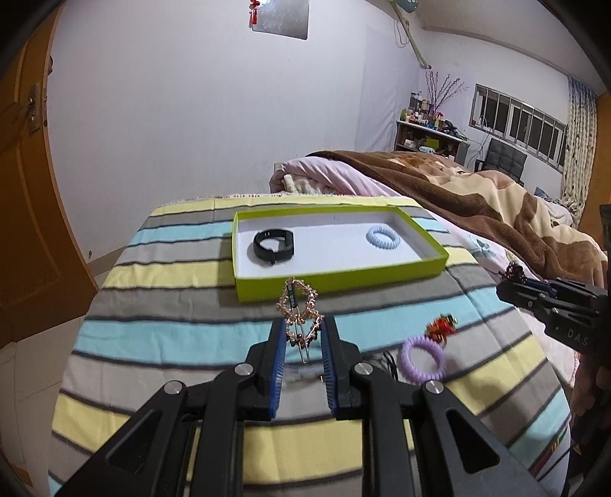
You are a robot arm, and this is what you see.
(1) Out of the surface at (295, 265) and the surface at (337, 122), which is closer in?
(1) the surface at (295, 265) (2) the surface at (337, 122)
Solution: 1
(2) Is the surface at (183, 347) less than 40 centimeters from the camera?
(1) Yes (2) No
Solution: 1
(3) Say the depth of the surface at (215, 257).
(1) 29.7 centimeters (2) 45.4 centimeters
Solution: 1
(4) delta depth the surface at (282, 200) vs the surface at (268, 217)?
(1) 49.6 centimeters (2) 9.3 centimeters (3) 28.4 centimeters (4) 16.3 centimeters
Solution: 2
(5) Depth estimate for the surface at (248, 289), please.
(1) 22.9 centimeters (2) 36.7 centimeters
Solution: 1
